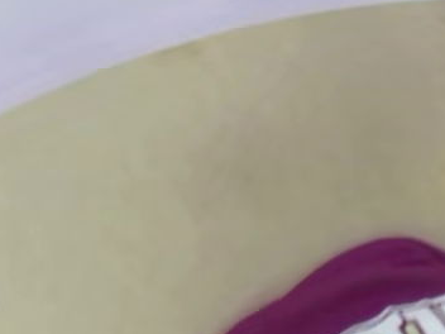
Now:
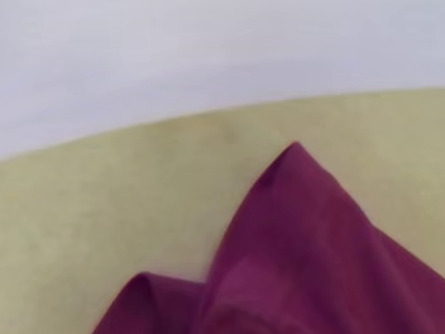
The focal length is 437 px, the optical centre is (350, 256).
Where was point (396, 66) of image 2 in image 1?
[328, 0]
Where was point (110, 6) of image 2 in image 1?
out of view
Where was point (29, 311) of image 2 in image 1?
[104, 132]
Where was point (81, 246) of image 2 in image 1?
[129, 104]
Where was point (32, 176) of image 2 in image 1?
[102, 80]
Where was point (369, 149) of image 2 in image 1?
[280, 48]
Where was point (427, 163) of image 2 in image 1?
[319, 52]
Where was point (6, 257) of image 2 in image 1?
[93, 113]
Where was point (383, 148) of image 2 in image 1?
[289, 47]
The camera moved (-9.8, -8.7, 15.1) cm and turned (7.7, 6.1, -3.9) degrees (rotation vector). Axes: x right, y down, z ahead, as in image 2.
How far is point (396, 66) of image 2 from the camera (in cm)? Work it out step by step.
Same point in image 1: (328, 0)
Lens distortion: too large to triangulate
Depth by eye ≈ 34.8 cm
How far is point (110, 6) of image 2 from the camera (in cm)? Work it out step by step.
Same point in image 1: out of view, so can't triangulate
Depth by eye ≈ 17.6 cm
